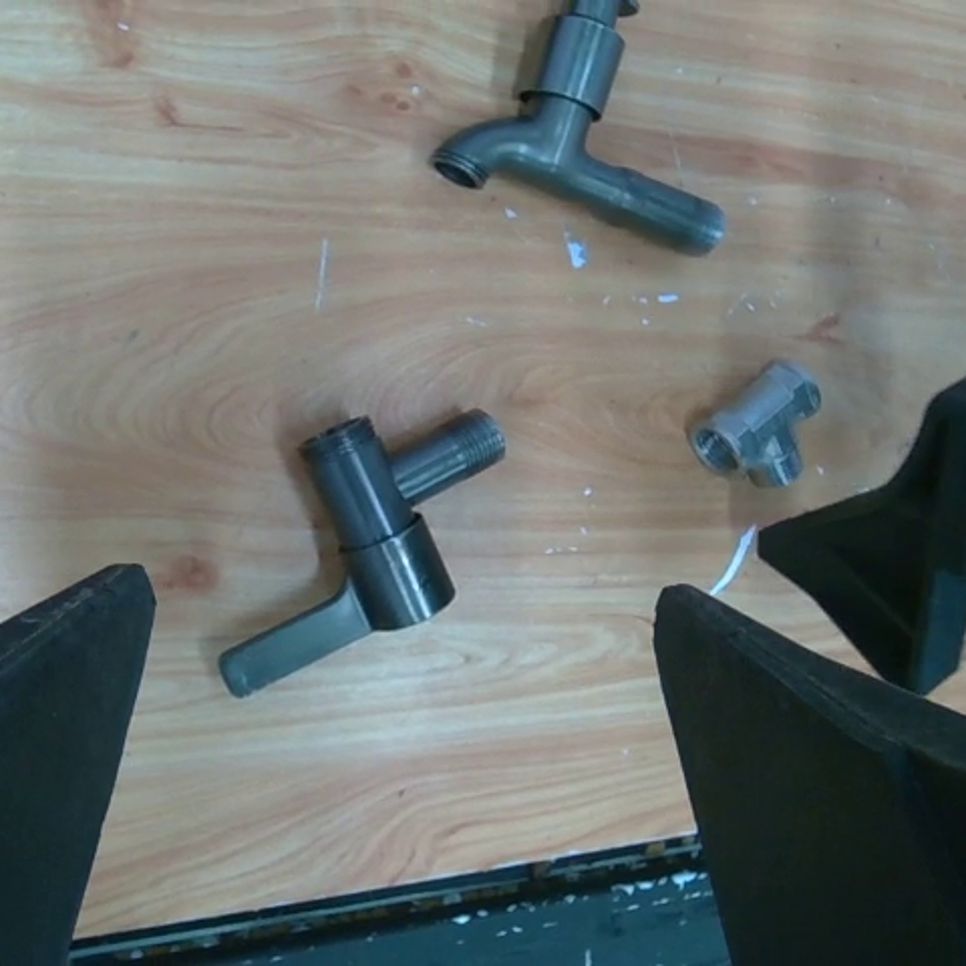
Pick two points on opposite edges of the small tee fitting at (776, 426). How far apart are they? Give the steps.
True span ≈ 4.7 cm
Edges: (722, 473), (818, 391)
Span in pixels = √((818 - 722)² + (473 - 391)²) = 126 px
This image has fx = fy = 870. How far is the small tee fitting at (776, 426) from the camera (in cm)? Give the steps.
Distance = focal length · true span / span in pixels = 870 · 4.7 / 126 = 32.5 cm
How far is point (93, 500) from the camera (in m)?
0.264
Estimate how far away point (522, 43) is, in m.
0.297
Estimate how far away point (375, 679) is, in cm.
29.8
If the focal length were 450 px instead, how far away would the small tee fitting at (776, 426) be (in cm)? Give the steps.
Distance = focal length · true span / span in pixels = 450 · 4.7 / 126 = 16.8 cm
